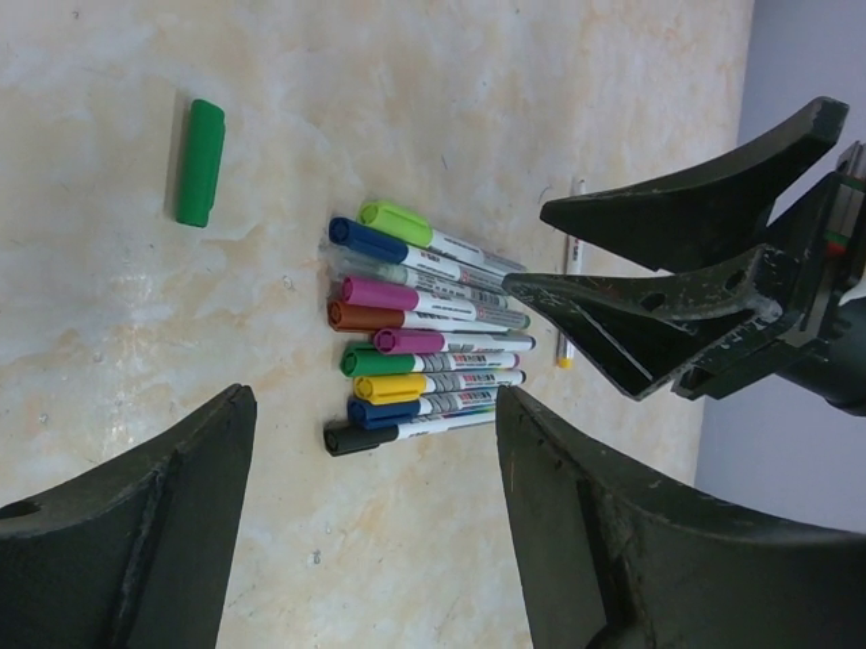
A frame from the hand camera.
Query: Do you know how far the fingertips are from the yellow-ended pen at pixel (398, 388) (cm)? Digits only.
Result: 13.3
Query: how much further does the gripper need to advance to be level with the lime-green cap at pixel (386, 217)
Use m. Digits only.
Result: 0.124
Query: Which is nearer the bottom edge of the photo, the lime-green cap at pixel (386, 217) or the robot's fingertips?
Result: The robot's fingertips.
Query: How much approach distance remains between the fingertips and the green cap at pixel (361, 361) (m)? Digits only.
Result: 0.075
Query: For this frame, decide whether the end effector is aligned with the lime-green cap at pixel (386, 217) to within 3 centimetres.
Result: No.
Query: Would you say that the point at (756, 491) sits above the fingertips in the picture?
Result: No.
